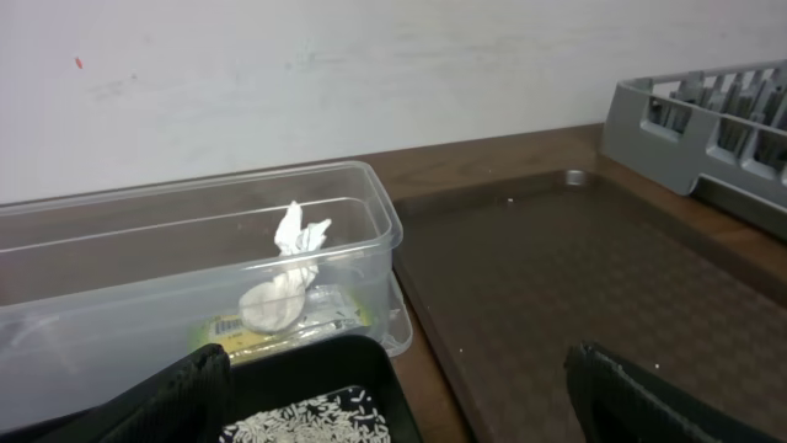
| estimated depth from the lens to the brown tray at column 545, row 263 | 37.4 centimetres. |
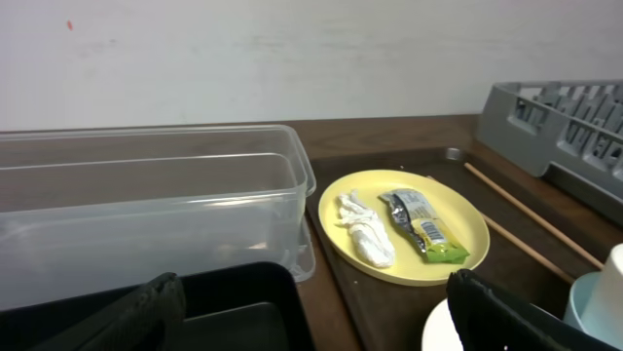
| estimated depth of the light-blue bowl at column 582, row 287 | 24.8 centimetres. |
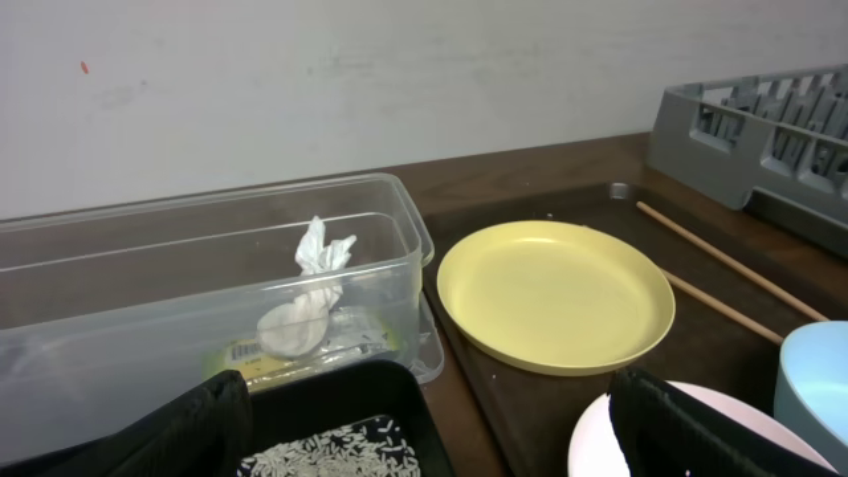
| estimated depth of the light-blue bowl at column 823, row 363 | 26.4 centimetres. |
